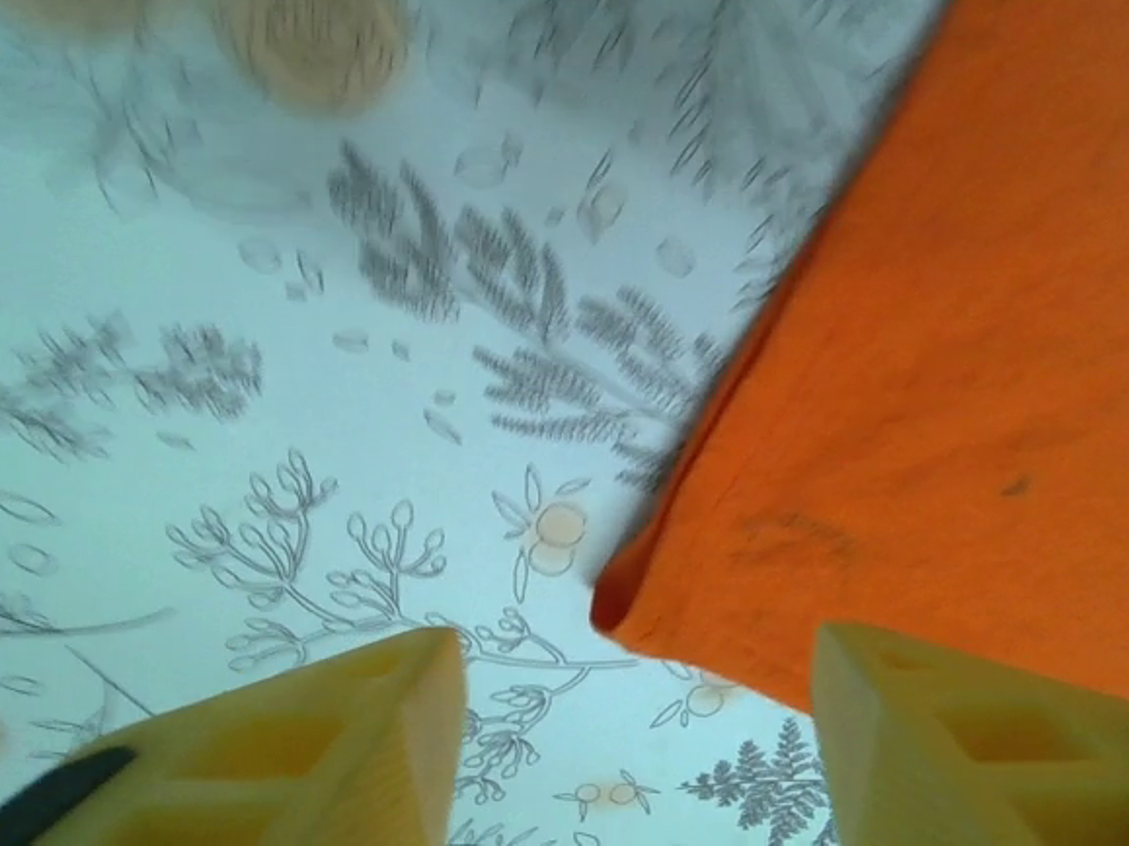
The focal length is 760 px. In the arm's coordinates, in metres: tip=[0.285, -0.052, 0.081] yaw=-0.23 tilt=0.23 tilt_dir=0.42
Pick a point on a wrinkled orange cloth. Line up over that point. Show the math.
Wrinkled orange cloth: pixel (966, 441)
Spot straight below the gripper: (576, 448)
Offset right in the image ≈ 0.086 m
Offset up in the image ≈ -0.004 m
Image right, in the arm's axes = (cos(yaw), sin(yaw)) = (cos(-0.23), sin(-0.23)) = (0.974, -0.228)
Image up, in the arm's axes = (-sin(yaw), cos(yaw)) = (0.228, 0.974)
Move = offset right × image right + offset up × image up = 0.086 × (0.974, -0.228) + (-0.004) × (0.228, 0.974) = (0.083, -0.024) m
Target = tip + move = (0.285, -0.052) + (0.083, -0.024) = (0.368, -0.076) m
Distance to move = √(0.083² + (-0.024)²) = 0.086 m
Lined up already (within 0.02 m)? 0.086 ≥ 0.02, so no
